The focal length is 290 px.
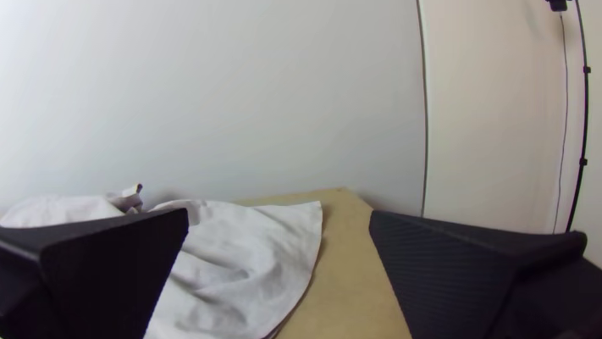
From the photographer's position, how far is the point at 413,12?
0.60 meters

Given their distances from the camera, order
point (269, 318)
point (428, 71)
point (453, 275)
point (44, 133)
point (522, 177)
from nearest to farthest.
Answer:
point (453, 275), point (269, 318), point (44, 133), point (428, 71), point (522, 177)

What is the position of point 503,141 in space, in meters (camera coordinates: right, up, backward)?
(0.702, 0.077, -0.826)

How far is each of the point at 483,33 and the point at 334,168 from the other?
24.28 inches

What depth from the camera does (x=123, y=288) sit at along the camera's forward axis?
61 millimetres

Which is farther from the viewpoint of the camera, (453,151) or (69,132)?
(453,151)

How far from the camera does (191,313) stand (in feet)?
0.82

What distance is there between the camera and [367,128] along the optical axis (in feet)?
2.12

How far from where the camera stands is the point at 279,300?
0.928 feet

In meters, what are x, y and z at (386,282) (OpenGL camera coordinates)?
(0.096, -0.127, -0.298)

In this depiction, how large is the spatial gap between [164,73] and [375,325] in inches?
20.86

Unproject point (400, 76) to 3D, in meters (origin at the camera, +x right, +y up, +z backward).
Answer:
(0.236, 0.213, -0.633)

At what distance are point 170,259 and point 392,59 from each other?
65.0cm

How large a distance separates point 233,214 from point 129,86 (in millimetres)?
323

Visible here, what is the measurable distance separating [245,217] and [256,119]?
21.0 cm

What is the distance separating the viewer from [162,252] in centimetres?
8.1

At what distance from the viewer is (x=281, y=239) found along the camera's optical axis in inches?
14.99

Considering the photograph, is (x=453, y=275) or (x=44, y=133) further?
(x=44, y=133)

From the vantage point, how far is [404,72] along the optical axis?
2.076 feet

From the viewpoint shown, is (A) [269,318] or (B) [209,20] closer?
(A) [269,318]

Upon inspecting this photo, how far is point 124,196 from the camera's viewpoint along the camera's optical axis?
1.454ft

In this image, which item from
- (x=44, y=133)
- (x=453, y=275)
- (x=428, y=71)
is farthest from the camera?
(x=428, y=71)

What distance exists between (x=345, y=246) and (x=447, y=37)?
608mm
